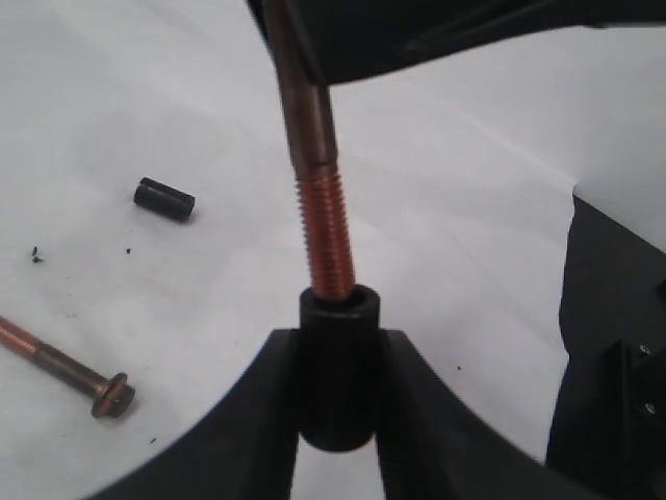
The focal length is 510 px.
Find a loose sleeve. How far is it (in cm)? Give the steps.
Pixel: (164, 199)
Endpoints: (136, 189), (191, 211)
Apparent span = √((191 − 136)² + (211 − 189)²) = 59 px
Real span ≈ 3.6 cm
Distance = focal length × real span / apparent span = 510 × 3.6 / 59 = 31.1 cm
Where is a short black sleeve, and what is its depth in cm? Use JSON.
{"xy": [339, 389], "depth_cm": 10.5}
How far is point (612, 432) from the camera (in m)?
0.336
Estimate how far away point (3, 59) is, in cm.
39.8
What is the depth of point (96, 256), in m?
0.293
